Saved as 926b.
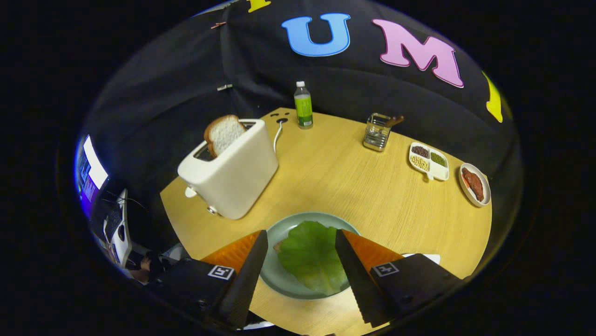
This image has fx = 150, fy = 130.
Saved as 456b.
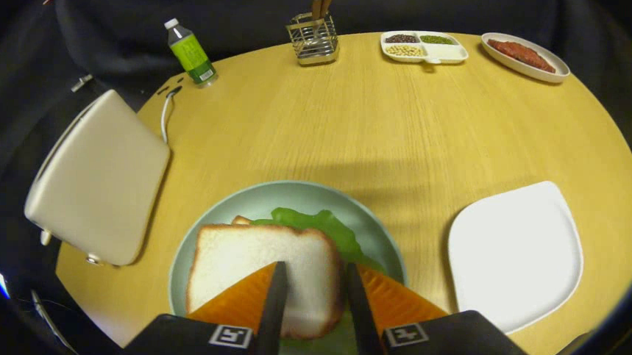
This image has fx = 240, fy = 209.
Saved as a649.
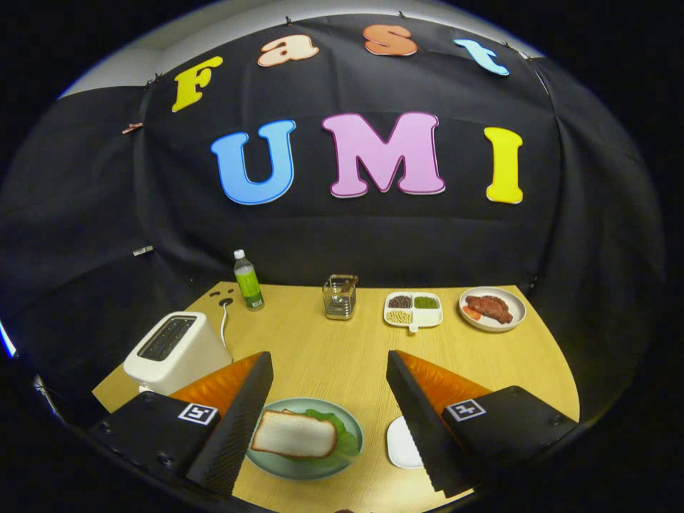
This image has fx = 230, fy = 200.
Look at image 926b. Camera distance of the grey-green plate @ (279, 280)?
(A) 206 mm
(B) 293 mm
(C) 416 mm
A
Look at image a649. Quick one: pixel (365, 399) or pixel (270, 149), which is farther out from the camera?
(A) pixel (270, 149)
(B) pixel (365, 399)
A
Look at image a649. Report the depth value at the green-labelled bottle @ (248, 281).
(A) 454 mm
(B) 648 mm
B
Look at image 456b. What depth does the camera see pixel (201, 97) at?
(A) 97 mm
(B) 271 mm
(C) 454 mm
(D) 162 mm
C
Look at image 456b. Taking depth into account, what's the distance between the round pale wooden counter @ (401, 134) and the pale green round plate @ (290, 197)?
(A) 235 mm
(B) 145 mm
B
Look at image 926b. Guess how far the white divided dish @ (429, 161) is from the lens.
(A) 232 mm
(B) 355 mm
B
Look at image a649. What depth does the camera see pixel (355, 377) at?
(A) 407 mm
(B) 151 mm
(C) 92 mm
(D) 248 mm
A
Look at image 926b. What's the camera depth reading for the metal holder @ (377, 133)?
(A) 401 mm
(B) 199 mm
A
